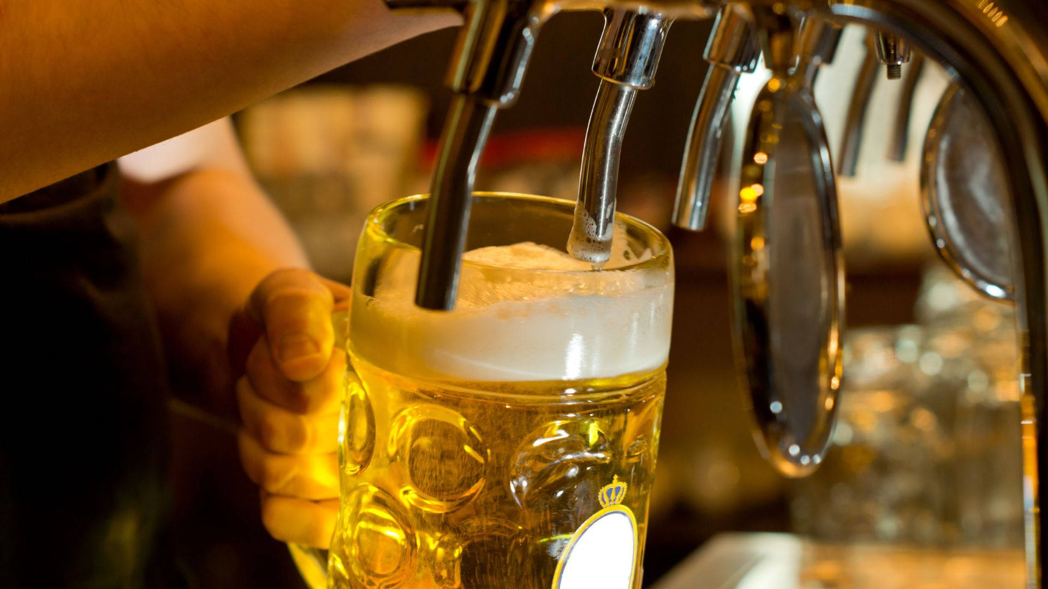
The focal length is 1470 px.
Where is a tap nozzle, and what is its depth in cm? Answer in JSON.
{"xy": [611, 120], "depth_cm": 43.2}
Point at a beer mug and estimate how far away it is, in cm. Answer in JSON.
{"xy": [500, 407], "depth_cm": 47.0}
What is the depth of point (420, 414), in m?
0.48
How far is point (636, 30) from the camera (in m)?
0.41
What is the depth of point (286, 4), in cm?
45.6
